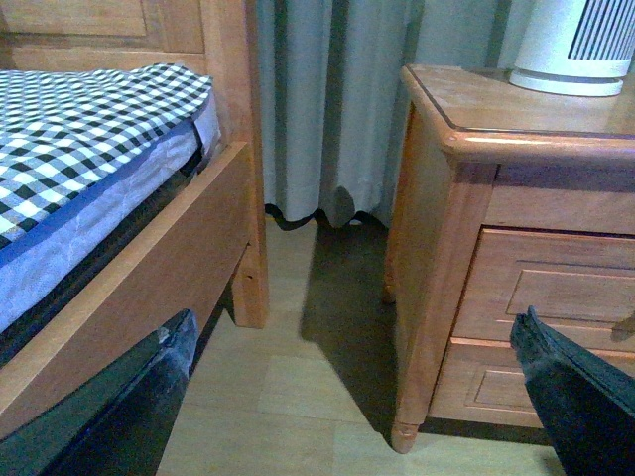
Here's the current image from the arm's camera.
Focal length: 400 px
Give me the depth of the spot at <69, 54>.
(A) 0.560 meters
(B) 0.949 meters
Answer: A
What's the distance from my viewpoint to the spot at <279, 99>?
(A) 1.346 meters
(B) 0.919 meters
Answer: B
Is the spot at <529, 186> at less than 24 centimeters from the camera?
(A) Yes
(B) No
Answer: B
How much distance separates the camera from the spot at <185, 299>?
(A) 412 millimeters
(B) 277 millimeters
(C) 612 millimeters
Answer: A
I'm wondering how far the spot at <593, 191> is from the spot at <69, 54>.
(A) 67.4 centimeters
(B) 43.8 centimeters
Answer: A
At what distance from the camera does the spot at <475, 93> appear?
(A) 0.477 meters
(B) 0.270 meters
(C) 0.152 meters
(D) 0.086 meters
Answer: A
